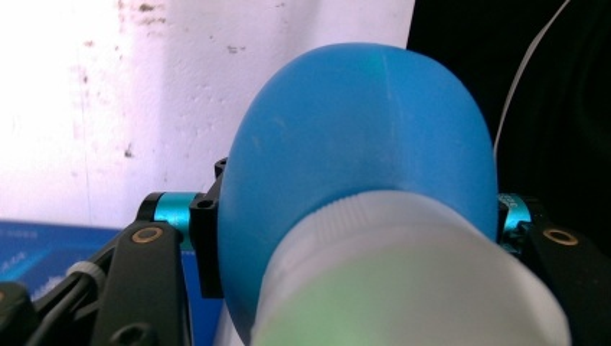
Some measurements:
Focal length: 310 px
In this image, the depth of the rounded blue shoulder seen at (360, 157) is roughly 0.078 metres.
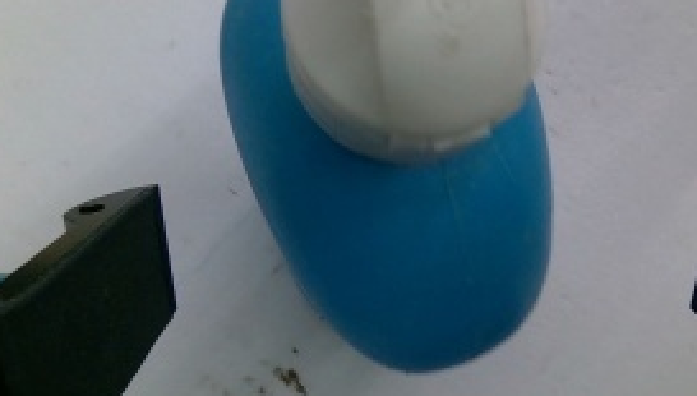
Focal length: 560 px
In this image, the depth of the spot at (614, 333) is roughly 0.250 metres.
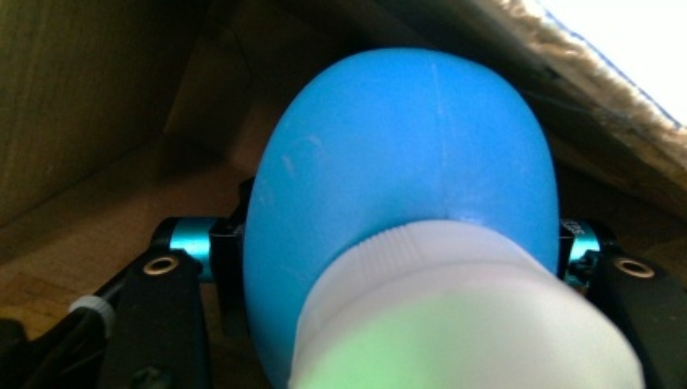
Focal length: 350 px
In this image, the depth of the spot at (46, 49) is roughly 0.076 metres.
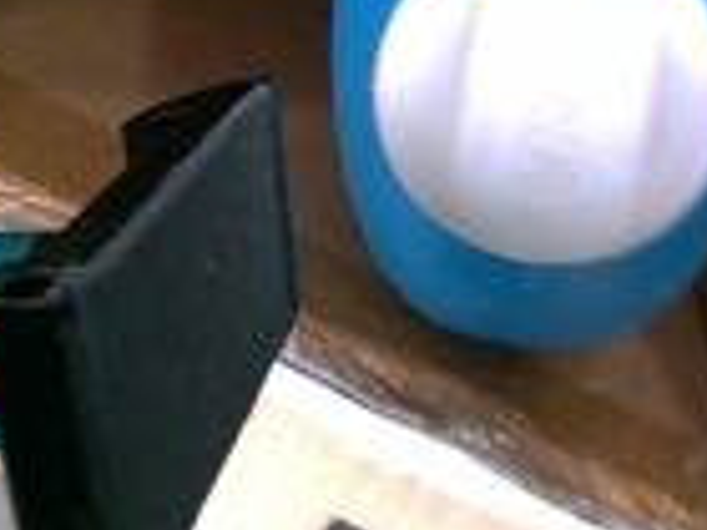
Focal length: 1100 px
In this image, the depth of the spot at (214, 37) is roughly 0.215 metres.
